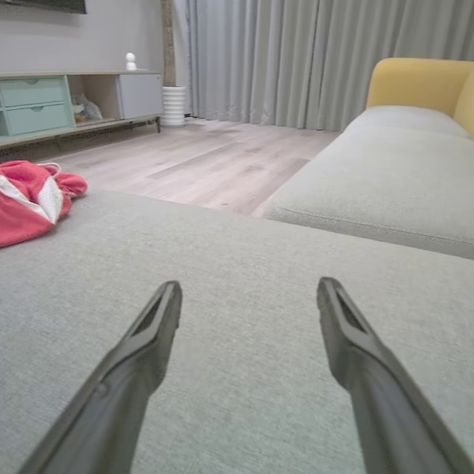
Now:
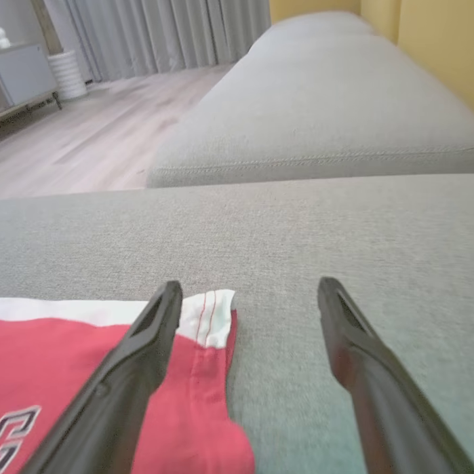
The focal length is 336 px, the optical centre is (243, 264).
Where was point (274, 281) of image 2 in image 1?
[442, 323]
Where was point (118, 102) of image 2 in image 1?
[210, 138]
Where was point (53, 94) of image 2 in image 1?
[156, 118]
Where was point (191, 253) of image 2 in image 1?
[360, 283]
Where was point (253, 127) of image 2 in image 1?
[373, 195]
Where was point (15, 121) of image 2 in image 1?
[118, 131]
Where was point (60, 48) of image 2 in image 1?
[174, 82]
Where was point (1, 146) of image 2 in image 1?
[102, 149]
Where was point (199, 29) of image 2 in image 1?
[297, 95]
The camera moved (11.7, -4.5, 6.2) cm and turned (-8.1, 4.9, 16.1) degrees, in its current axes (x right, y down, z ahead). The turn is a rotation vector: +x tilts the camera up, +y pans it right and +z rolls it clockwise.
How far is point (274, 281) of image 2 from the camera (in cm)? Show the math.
Match in image 1: (442, 323)
Lens distortion: small
Without the rotation = (442, 323) rotated by (8.1, -4.9, -16.1) degrees = (406, 223)
Shift in x = 406 - 274 = 132 px
Pixels from centre = 406 - 243 = 163 px
Depth = (focal length × move right - pixels from centre × move ahead) / shift = (336 × 11.7 - 163 × 6.2) / 132 = (3931.2 - 1010.6) / 132 = 2920.6 / 132 = 22.1 cm
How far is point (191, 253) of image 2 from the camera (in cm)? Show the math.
Match in image 1: (360, 283)
Lens distortion: small
Without the rotation = (360, 283) rotated by (8.1, -4.9, -16.1) degrees = (324, 207)
Shift in x = 324 - 191 = 133 px
Pixels from centre = 324 - 243 = 81 px
Depth = (focal length × move right - pixels from centre × move ahead) / shift = (336 × 11.7 - 81 × 6.2) / 133 = (3931.2 - 502.2) / 133 = 3429 / 133 = 25.8 cm
